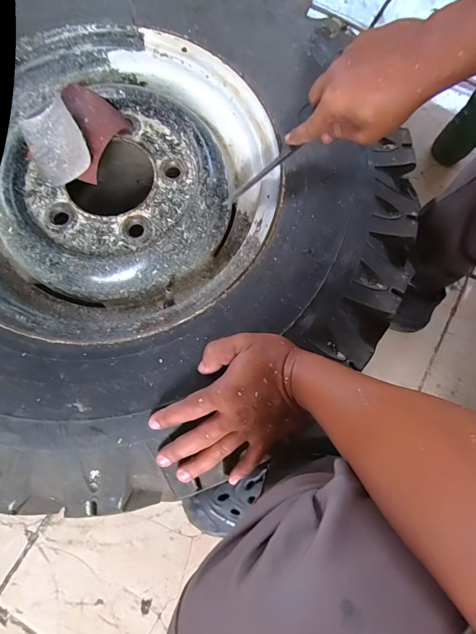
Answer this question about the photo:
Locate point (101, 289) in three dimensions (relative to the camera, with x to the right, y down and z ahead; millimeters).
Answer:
(-167, -34, 419)

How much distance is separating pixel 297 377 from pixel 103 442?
7.62 inches

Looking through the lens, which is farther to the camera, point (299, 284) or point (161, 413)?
point (299, 284)

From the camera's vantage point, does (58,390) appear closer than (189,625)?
No

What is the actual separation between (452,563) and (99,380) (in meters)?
0.30

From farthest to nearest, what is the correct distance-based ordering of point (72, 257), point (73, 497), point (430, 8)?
point (430, 8) → point (72, 257) → point (73, 497)

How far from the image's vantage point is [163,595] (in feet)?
1.56

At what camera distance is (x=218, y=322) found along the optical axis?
367 mm

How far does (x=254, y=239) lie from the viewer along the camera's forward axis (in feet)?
1.39

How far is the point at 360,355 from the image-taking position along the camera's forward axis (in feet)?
1.21

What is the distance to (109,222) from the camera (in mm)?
435

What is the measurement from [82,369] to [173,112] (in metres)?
0.35

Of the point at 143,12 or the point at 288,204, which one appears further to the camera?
the point at 143,12

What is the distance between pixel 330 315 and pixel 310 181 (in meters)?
0.17

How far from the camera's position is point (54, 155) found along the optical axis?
438 millimetres

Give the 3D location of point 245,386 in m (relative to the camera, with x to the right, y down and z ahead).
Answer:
(0.006, 0.063, 0.307)

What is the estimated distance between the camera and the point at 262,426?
0.32 metres

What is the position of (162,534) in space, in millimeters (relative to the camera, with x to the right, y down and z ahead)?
(-108, 314, 493)

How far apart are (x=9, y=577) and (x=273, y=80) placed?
765 millimetres

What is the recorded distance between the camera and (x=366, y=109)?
29.7cm

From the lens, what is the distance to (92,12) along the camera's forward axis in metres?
0.47

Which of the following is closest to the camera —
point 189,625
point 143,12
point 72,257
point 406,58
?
point 189,625

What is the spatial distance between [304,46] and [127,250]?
343 millimetres
